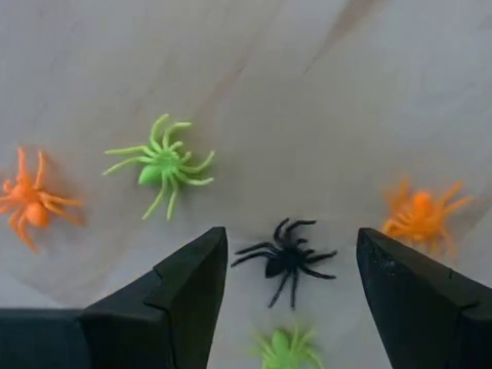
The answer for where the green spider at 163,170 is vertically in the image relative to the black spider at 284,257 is up.
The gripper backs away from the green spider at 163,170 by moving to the right.
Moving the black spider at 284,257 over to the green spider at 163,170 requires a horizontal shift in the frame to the left.
